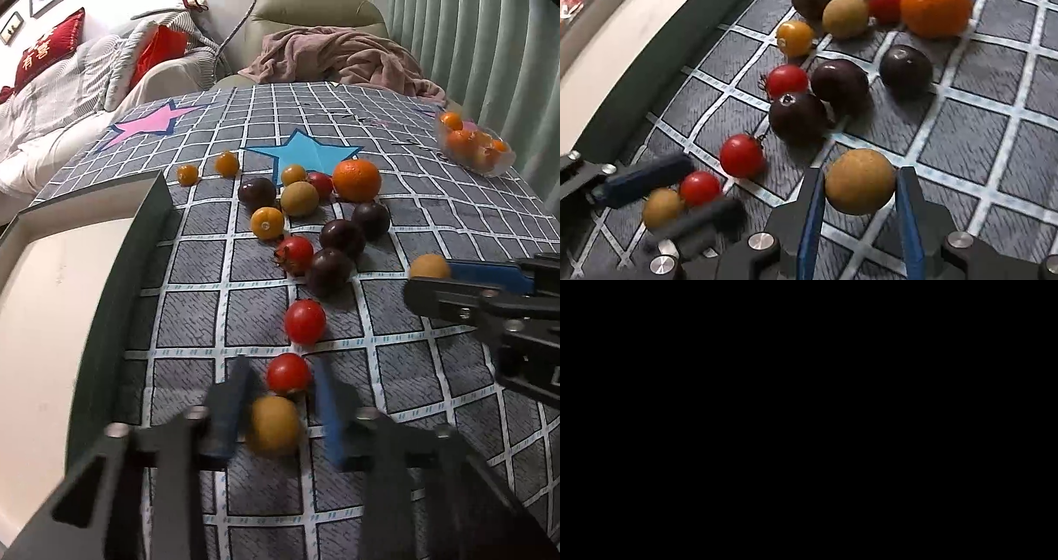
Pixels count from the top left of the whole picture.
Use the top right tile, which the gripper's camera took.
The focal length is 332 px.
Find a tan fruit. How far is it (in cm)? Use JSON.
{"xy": [860, 181], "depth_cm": 11.0}
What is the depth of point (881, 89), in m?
0.17
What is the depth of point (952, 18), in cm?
16.4
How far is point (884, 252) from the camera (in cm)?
12.9
